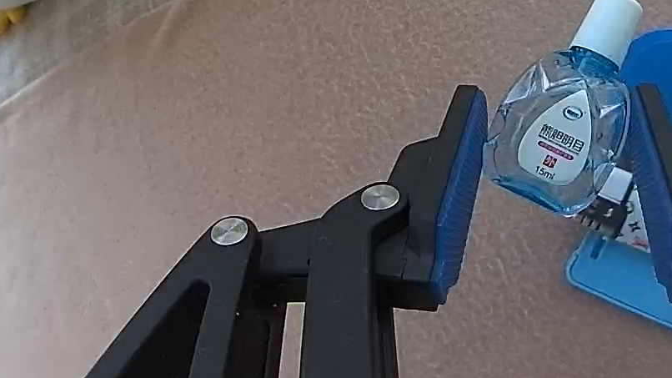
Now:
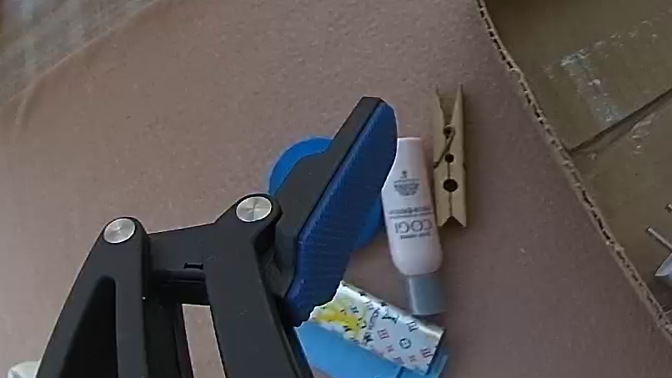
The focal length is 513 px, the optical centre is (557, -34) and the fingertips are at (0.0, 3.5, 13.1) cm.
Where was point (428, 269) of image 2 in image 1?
out of view
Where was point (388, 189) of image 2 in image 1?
out of view
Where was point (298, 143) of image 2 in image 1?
[642, 36]
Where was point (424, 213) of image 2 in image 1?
out of view
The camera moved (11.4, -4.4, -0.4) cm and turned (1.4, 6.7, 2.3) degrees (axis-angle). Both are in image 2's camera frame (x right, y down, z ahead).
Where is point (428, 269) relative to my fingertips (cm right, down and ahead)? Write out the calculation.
In image 1: out of view, so can't triangulate
Depth ≈ 16.3 cm
Right of the camera ≈ -4.8 cm
Down from the camera ≈ 11.3 cm
Offset = (right, down, depth) - fingertips = (-4.8, 11.3, 16.3) - (0.0, 3.5, 13.1) = (-4.8, 7.8, 3.2) cm
Between the fingers? no
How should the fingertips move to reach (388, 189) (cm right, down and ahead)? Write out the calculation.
In image 1: out of view, so can't triangulate
Depth ≈ 17.2 cm
Right of the camera ≈ -6.3 cm
Down from the camera ≈ 8.4 cm
Offset = (right, down, depth) - fingertips = (-6.3, 8.4, 17.2) - (0.0, 3.5, 13.1) = (-6.3, 4.9, 4.1) cm
Between the fingers? no
